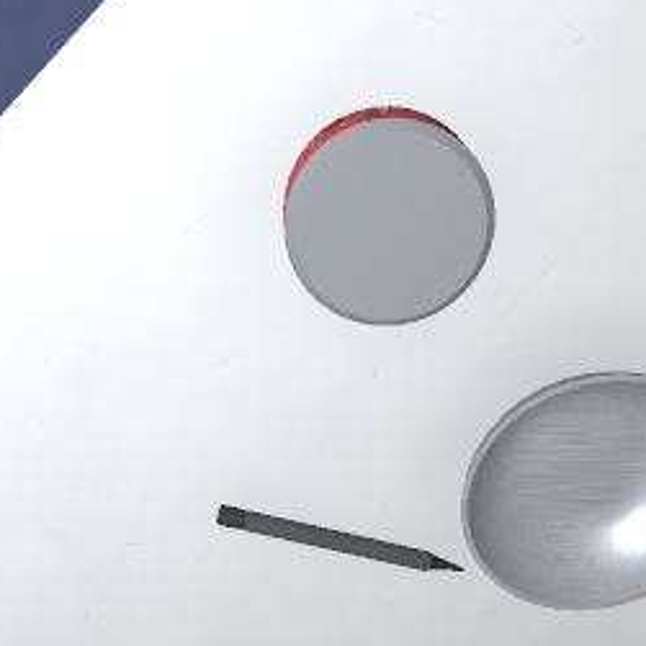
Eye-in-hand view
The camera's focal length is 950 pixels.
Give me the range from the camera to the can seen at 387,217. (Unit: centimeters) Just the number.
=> 38.2
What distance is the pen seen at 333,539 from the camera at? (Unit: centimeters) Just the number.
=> 46.8
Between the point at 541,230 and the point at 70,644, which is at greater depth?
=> point at 70,644
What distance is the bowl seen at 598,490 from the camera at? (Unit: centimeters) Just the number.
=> 46.9
